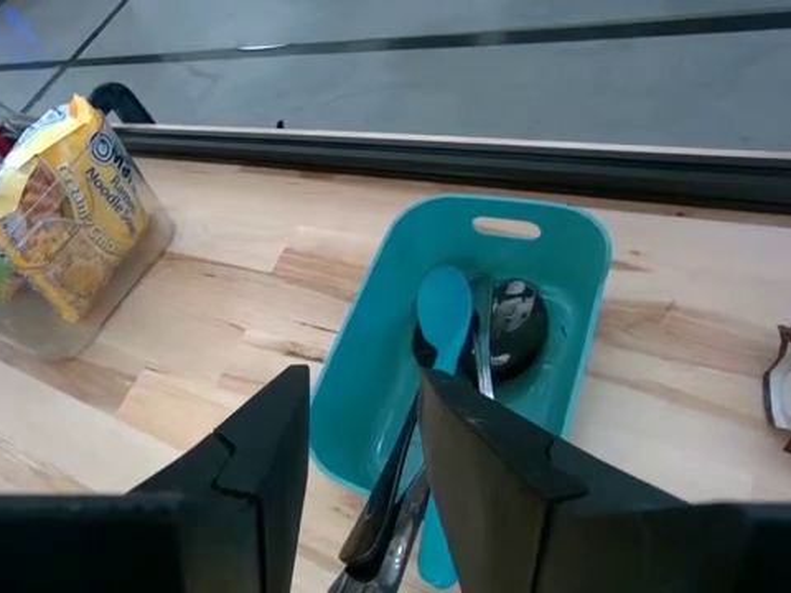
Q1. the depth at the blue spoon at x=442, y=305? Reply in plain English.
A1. I'd say 11.4 inches.

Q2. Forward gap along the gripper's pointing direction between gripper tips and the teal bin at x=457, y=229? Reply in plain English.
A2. 7.4 inches.

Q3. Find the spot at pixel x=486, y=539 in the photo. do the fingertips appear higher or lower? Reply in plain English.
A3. The fingertips are higher in the photo.

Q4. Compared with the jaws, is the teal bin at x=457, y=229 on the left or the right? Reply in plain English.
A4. I'm going with right.

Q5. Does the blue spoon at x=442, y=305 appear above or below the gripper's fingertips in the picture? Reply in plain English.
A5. In the picture, the blue spoon at x=442, y=305 is above the gripper's fingertips.

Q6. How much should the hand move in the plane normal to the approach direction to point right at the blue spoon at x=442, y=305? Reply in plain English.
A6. It's 2.2 inches right and 1.9 inches down.

